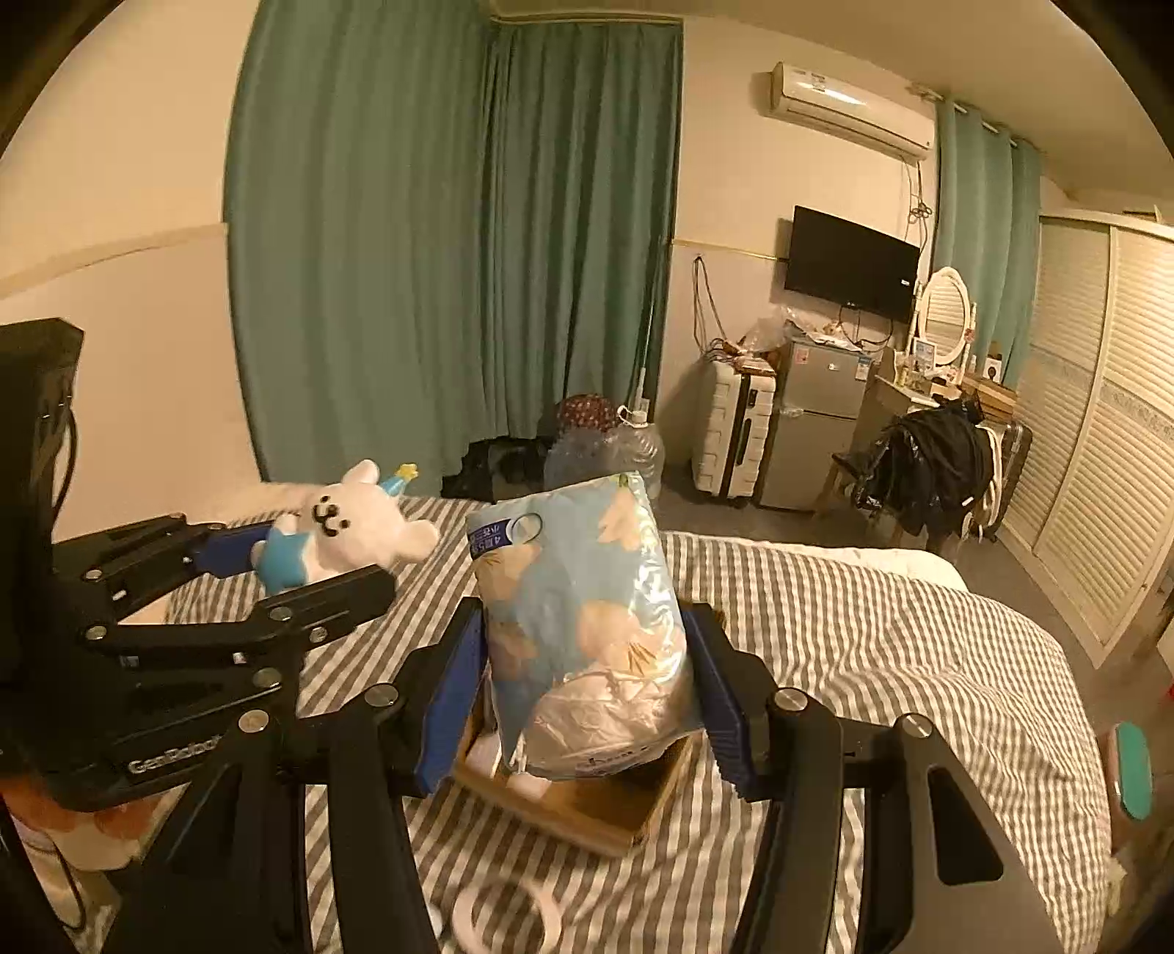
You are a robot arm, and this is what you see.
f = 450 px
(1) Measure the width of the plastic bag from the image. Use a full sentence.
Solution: The plastic bag has a width of 4.5cm.
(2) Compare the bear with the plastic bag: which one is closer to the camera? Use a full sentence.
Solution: Depth-wise, of the bear and the plastic bag, the nearer is the plastic bag.
